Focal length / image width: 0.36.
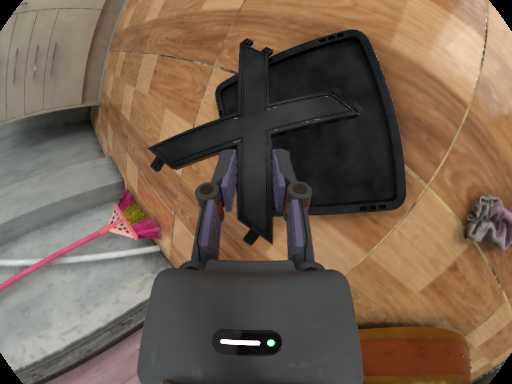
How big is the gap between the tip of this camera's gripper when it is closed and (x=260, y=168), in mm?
10

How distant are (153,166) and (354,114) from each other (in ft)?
0.632

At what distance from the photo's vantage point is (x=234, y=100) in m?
0.270

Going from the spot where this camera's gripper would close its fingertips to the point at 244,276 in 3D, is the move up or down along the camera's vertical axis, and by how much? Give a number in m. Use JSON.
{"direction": "down", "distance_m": 0.042}

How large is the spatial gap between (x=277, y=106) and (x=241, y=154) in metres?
0.053

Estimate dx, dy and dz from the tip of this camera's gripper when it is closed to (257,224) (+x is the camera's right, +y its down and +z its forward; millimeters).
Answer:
(3, 40, 7)

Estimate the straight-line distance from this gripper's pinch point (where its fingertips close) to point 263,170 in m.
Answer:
0.011

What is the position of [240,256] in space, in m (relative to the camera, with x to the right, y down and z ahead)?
(-0.034, 0.140, 0.378)

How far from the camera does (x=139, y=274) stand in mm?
524

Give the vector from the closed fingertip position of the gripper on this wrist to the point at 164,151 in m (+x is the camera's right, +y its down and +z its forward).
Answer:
(-0.080, -0.022, 0.009)

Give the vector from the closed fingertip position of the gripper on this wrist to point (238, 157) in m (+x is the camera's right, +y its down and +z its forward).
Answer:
(-0.013, -0.013, 0.007)

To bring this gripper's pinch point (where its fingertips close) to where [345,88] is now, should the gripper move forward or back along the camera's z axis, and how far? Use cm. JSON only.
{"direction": "forward", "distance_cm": 4.5}

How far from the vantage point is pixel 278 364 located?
3.2cm

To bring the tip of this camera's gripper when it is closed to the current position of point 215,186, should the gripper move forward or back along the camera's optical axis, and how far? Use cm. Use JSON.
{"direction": "back", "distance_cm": 3.1}

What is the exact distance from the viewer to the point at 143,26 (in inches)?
15.22

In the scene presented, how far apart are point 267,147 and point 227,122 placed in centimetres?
4.0

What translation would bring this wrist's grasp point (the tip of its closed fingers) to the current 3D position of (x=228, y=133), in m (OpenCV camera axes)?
(-0.021, -0.034, 0.008)

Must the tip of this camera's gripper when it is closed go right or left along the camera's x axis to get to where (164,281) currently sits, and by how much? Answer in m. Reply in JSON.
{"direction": "left", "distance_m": 0.029}

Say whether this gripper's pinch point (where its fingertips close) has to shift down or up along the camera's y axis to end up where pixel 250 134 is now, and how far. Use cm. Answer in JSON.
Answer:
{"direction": "up", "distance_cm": 3.3}

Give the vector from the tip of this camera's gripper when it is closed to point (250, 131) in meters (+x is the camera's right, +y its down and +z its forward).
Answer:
(-0.003, -0.035, 0.008)
